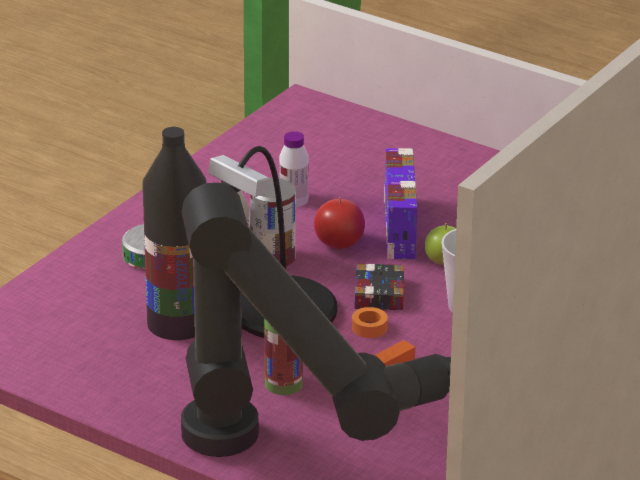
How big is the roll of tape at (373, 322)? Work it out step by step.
Physical size ≈ 4.9 cm
Opposite edges: (352, 322), (387, 322)
Size in pixels = 387 - 352 = 35 px
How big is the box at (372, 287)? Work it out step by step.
Physical size ≈ 6.9 cm
Opposite edges: (355, 287), (403, 287)
Size in pixels = 403 - 355 = 48 px
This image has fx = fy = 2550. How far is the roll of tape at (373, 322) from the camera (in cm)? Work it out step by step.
Depth = focal length * physical size / size in pixels = 2550 * 4.9 / 35 = 357.0 cm
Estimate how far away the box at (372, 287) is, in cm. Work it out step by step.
Depth = focal length * physical size / size in pixels = 2550 * 6.9 / 48 = 366.6 cm
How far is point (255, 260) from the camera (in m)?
3.193
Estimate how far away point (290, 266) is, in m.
3.745
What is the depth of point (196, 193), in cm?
321.8
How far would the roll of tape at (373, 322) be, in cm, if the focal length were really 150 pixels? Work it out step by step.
Depth = focal length * physical size / size in pixels = 150 * 4.9 / 35 = 21.0 cm
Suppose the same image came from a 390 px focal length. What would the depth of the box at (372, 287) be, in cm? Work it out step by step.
Depth = focal length * physical size / size in pixels = 390 * 6.9 / 48 = 56.1 cm
